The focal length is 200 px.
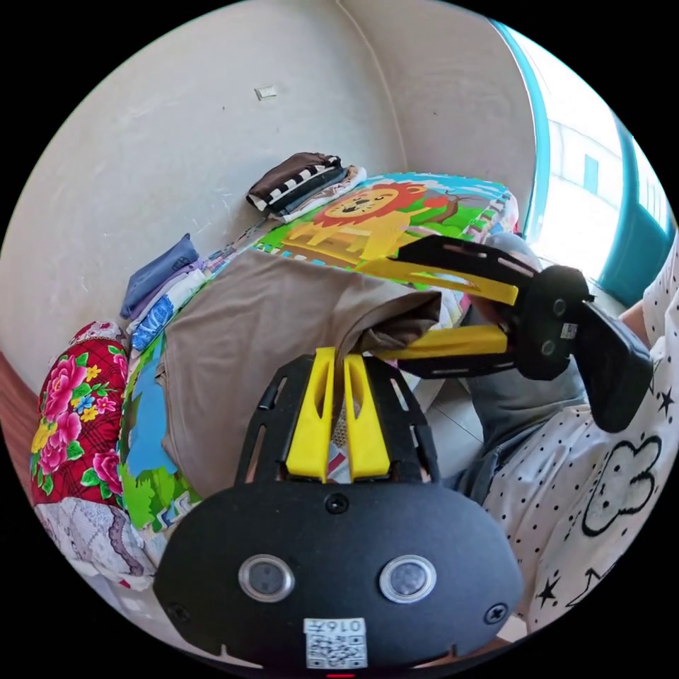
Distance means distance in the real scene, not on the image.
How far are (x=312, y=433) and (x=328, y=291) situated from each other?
0.979 ft

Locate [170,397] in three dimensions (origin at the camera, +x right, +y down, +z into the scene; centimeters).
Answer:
(-38.7, 11.5, 33.8)

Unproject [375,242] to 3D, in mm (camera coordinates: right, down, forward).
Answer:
(74, -229, 402)

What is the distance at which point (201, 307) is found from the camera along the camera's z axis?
505 millimetres

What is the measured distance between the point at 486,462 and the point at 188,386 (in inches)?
23.54

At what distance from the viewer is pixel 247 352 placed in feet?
1.053

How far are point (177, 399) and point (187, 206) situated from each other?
101.1cm

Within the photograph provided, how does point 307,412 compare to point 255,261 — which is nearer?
point 307,412

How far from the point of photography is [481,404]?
412mm

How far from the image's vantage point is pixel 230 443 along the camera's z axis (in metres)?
0.243

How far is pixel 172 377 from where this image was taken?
0.376m

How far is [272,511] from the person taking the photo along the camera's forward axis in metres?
0.042

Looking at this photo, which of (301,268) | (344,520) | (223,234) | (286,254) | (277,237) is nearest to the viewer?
(344,520)

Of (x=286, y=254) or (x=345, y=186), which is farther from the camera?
(x=345, y=186)

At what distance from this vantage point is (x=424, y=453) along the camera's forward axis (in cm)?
6.4

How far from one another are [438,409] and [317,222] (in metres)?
0.896

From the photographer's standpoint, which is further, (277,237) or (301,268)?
(277,237)

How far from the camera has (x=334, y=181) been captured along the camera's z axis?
28.59 inches

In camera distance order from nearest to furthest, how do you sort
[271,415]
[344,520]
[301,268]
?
[344,520]
[271,415]
[301,268]

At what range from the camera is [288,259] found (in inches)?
17.88

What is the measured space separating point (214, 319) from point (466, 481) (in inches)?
25.99

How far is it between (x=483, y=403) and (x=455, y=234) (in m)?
0.395

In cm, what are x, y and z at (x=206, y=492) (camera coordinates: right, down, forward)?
(-20.4, 22.1, 20.8)
